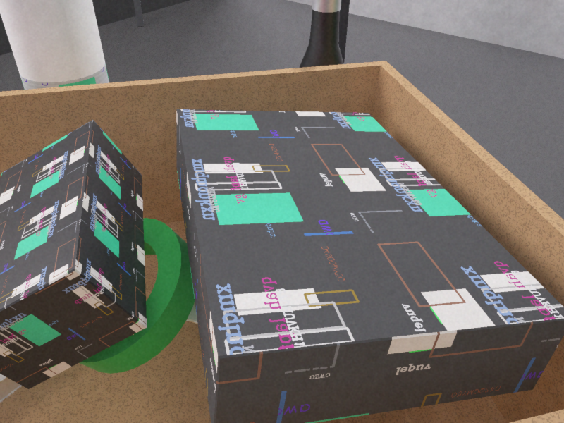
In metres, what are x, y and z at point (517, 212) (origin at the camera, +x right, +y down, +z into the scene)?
(0.160, 0.001, 0.334)

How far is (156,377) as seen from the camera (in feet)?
1.334

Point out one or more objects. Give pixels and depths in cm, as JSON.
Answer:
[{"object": "box", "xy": [344, 274], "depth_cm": 26.9}]

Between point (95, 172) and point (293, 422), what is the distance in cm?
21.5

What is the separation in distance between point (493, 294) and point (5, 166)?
0.448 meters

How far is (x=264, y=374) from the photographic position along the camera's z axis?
224 mm

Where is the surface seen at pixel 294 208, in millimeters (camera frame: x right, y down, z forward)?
(8, -2, 322)

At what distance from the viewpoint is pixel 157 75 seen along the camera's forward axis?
2798 mm

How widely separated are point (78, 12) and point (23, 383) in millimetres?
352

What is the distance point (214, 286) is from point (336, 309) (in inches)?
2.44

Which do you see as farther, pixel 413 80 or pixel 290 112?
pixel 413 80

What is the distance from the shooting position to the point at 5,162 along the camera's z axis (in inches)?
18.86

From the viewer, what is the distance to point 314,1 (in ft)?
1.670

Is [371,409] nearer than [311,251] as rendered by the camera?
Yes

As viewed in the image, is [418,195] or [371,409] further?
[418,195]

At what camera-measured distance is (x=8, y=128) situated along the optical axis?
0.460 meters

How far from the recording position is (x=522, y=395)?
357 mm

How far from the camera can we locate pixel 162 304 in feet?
1.085
